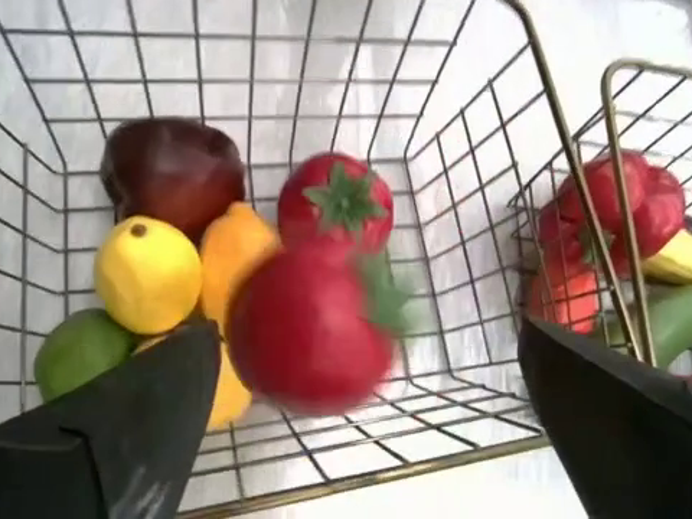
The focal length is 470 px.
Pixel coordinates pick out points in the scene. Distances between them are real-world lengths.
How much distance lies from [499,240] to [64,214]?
30.2 cm

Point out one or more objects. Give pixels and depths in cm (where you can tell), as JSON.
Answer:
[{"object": "round red fruit", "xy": [307, 325], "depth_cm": 13.1}, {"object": "dark purple fruit", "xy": [170, 173], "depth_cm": 24.2}, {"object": "tomato", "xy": [336, 202]}, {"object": "lemon", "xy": [149, 274], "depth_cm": 21.3}]

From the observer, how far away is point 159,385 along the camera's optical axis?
0.245 feet

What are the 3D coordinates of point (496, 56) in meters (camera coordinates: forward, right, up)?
(0.428, 0.135, 0.183)

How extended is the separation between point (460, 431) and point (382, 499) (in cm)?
6.7

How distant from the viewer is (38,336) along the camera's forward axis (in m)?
0.249

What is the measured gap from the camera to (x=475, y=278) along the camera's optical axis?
323 millimetres

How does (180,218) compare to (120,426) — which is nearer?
(120,426)

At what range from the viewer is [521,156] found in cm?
39.6

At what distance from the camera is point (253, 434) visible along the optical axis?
0.272m

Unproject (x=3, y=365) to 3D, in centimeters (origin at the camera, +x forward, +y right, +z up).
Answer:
(24.5, -18.6, -5.8)

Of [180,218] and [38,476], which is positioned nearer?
[38,476]

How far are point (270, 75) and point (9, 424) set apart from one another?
1.112 feet

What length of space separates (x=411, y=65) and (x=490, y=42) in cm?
9.1

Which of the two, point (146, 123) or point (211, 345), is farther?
point (146, 123)

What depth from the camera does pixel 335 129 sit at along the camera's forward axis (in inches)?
13.28

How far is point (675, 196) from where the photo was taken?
28.9 cm

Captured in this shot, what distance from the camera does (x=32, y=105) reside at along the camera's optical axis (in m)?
0.296
